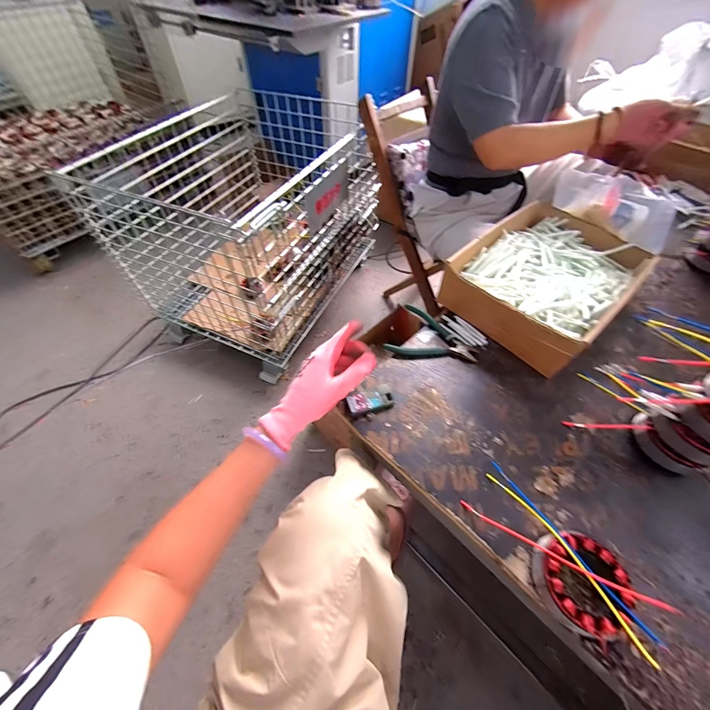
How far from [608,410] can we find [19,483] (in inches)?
58.72

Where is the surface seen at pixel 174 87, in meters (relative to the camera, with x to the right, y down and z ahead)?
(-1.022, -1.515, 1.775)

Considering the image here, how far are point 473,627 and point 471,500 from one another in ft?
1.89

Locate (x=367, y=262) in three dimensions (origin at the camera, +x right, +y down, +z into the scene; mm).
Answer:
(58, -441, 1500)

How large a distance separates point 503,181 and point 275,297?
0.71 meters

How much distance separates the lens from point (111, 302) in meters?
1.38

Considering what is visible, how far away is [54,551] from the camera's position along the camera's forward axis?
0.84 m

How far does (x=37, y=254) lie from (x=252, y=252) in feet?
4.25

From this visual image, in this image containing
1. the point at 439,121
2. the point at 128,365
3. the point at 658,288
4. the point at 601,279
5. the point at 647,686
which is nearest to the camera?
the point at 647,686

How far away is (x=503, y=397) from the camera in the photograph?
18.77 inches

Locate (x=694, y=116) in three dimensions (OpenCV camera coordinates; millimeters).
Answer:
(595, -418, 550)

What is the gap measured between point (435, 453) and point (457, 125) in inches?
30.90

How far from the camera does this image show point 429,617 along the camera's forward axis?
733mm

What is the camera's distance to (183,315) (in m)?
1.15

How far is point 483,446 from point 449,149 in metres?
0.76

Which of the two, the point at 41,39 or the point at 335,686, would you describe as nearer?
the point at 335,686

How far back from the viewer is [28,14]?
1414 mm

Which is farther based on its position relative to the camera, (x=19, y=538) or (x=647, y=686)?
(x=19, y=538)

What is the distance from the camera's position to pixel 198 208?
1.22m

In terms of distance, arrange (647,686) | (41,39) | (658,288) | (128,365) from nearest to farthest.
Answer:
(647,686)
(658,288)
(128,365)
(41,39)

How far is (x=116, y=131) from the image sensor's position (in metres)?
1.44

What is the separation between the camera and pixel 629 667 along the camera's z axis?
0.31 meters

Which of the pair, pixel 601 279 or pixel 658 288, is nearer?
pixel 601 279
